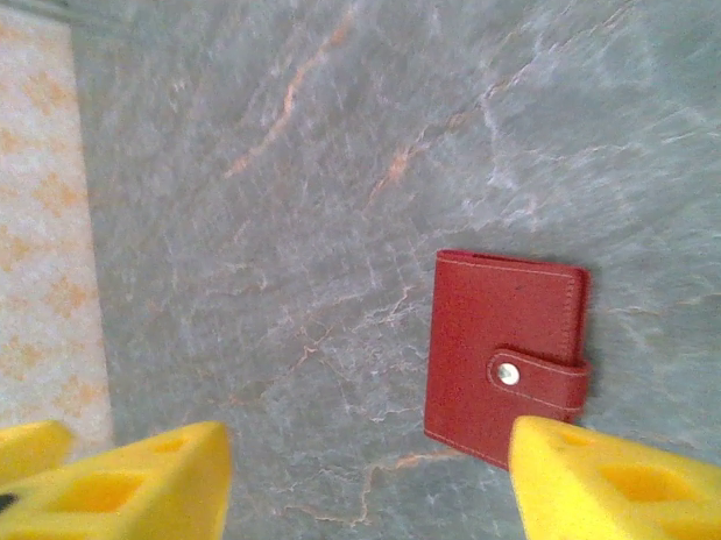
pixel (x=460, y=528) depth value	26 centimeters.
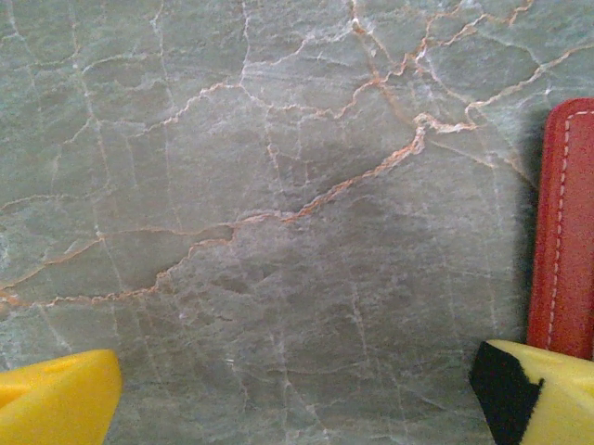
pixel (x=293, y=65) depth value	9 centimeters.
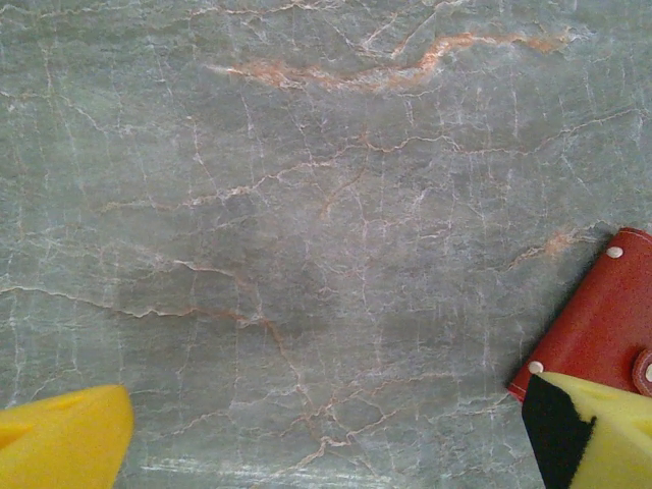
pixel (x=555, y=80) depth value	20 centimeters.
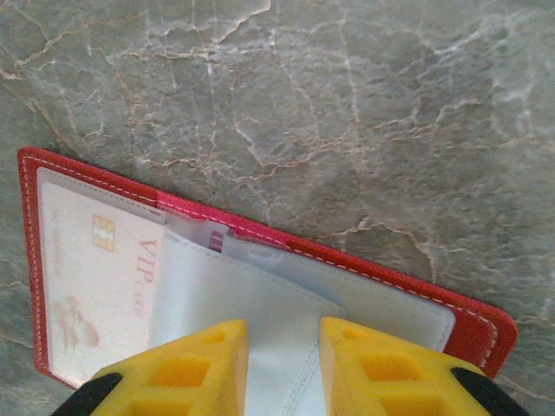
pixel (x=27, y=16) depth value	11 centimeters.
